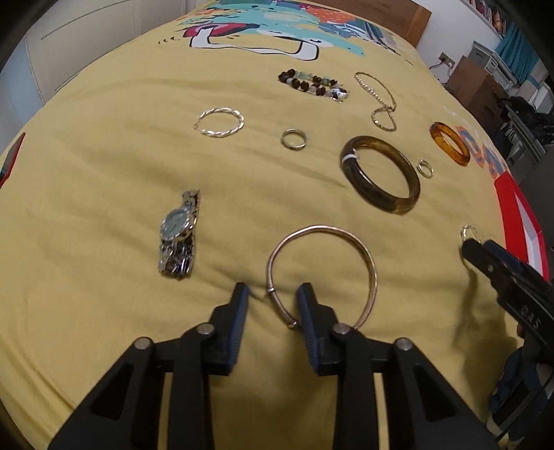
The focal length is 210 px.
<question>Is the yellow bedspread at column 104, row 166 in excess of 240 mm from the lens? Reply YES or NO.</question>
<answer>NO</answer>
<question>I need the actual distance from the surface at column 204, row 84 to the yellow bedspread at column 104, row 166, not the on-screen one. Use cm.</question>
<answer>About 13.3 cm</answer>
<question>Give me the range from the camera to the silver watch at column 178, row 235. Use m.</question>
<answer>About 0.112 m</answer>
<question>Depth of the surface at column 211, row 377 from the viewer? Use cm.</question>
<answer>About 8.6 cm</answer>
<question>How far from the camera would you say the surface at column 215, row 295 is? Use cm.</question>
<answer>About 10.4 cm</answer>
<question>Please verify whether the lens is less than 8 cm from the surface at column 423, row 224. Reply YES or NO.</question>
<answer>NO</answer>
